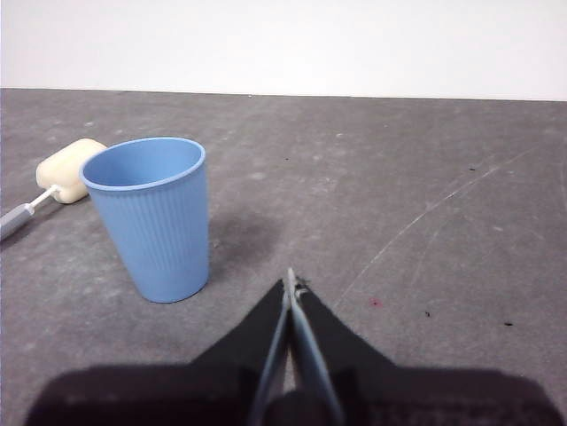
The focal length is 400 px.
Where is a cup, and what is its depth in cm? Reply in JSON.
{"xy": [166, 210], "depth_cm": 26.0}
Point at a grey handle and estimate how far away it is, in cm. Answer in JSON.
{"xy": [11, 222], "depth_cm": 38.1}
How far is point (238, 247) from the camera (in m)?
0.36
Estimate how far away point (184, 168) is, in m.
0.31
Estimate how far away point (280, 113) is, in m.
0.67
